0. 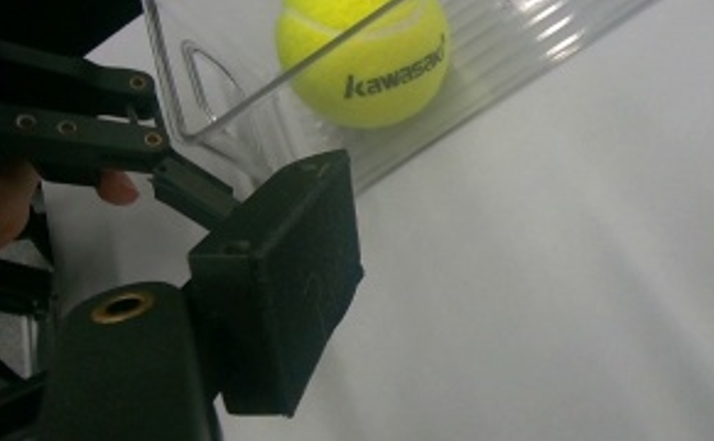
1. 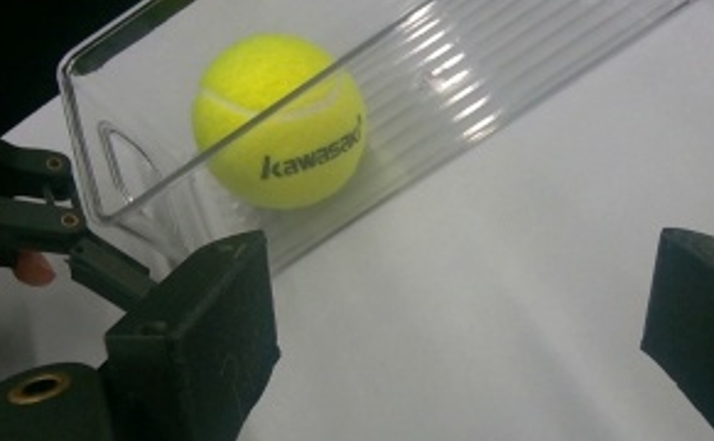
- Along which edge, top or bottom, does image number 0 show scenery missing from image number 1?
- Bottom.
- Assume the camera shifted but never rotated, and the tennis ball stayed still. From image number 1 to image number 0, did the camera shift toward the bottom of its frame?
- Yes.
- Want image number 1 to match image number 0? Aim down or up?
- Down.
